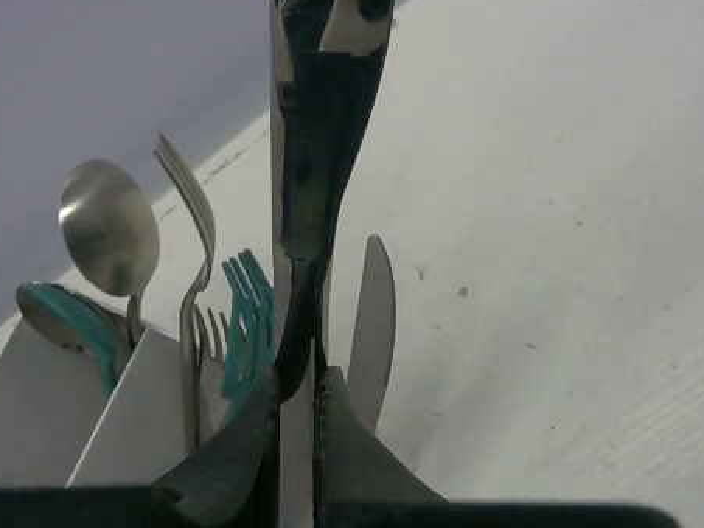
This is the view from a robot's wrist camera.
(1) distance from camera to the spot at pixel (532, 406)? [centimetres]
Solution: 29.5 cm
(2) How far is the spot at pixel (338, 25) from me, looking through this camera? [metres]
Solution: 0.109 m
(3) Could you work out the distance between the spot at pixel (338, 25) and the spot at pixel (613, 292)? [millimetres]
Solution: 246 mm
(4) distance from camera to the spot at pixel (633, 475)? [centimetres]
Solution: 26.7 cm
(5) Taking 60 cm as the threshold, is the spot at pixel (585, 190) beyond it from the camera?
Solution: No
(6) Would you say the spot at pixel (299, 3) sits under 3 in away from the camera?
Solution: No
